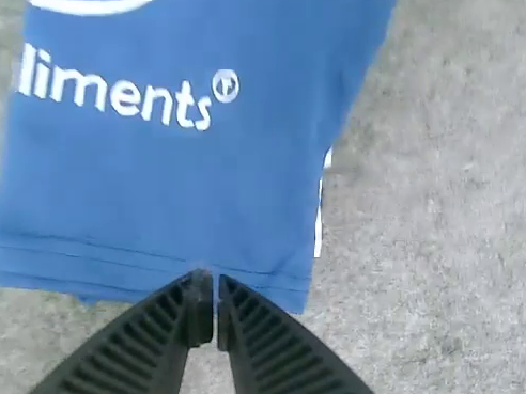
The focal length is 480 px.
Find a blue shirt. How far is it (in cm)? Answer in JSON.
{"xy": [181, 99], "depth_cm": 20.6}
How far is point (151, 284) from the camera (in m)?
0.21
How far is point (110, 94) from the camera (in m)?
0.20
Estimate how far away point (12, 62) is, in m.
0.23
